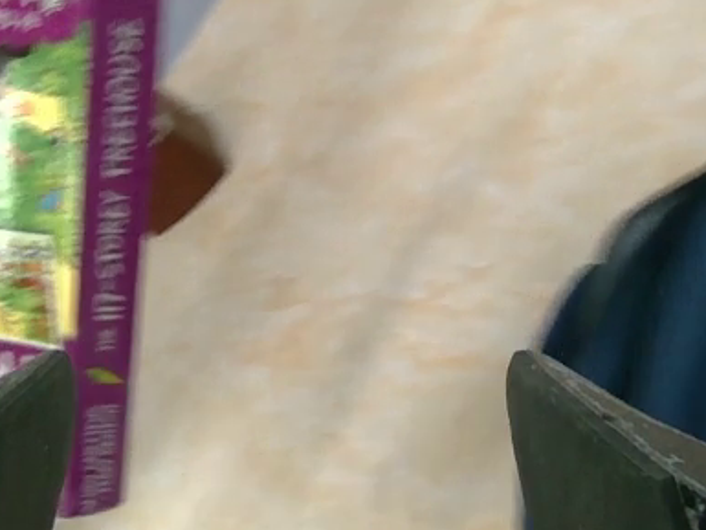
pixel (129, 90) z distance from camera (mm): 228
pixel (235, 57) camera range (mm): 747
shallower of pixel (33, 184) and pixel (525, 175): pixel (33, 184)
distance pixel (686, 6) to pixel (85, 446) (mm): 418
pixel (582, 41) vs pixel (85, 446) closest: pixel (85, 446)
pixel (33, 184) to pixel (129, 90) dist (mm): 42
